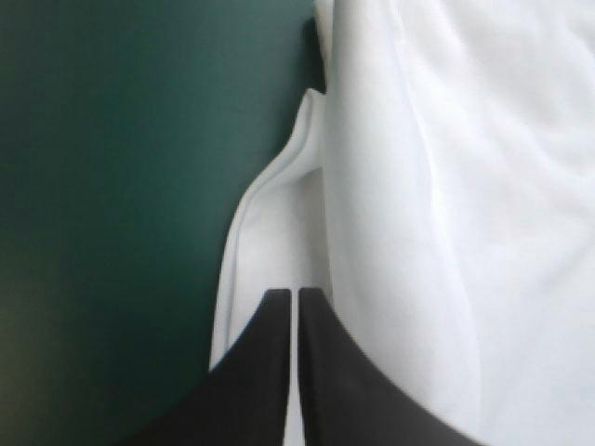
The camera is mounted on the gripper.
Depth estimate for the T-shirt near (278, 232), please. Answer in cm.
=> 17.0 cm.
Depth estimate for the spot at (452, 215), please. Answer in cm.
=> 18.4 cm.
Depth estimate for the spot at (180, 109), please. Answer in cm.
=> 17.2 cm.
